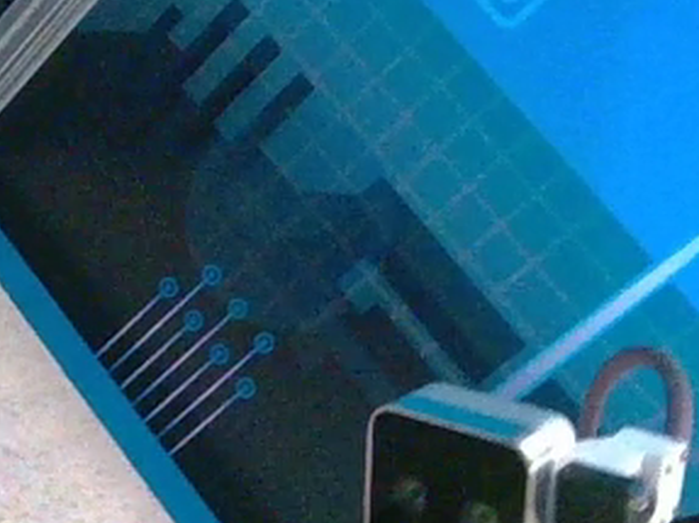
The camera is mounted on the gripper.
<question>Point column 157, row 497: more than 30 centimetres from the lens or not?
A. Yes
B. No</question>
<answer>A.</answer>
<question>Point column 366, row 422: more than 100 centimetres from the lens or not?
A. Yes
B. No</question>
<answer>B.</answer>
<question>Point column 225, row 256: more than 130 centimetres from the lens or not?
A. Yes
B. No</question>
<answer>B.</answer>
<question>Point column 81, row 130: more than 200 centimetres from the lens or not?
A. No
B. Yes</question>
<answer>A.</answer>
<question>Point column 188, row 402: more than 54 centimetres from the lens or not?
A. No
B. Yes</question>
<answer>B.</answer>
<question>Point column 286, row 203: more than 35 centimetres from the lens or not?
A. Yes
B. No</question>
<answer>A.</answer>
